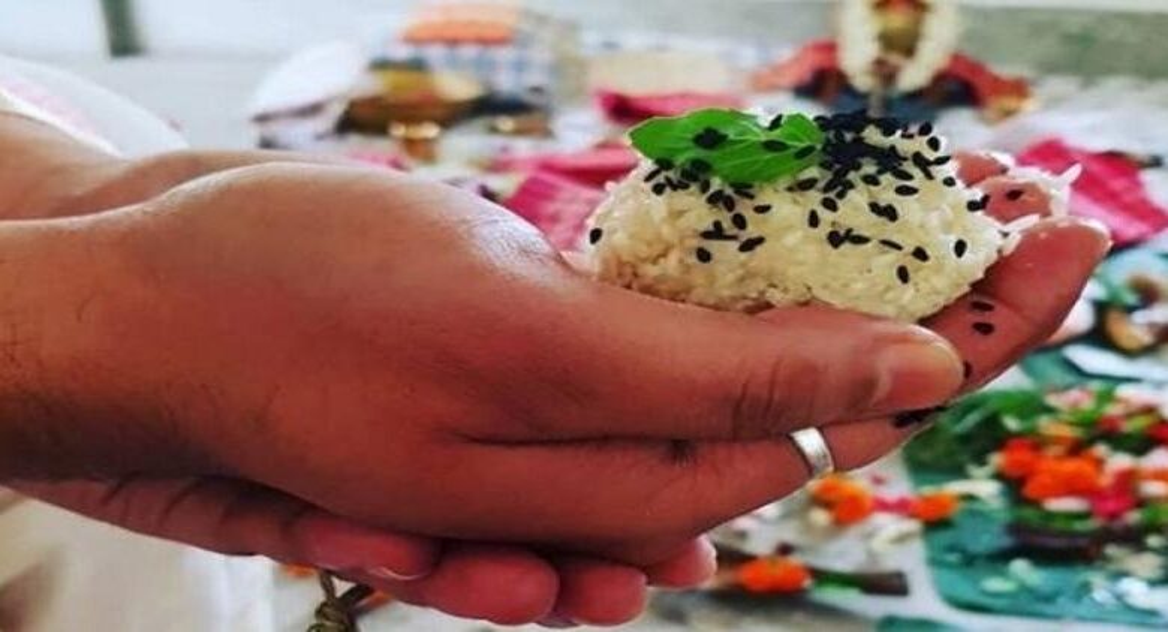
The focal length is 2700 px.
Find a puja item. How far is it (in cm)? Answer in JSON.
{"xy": [803, 213], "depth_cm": 52.0}
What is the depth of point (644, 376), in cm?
49.5
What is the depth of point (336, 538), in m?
0.52
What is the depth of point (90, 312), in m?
0.51
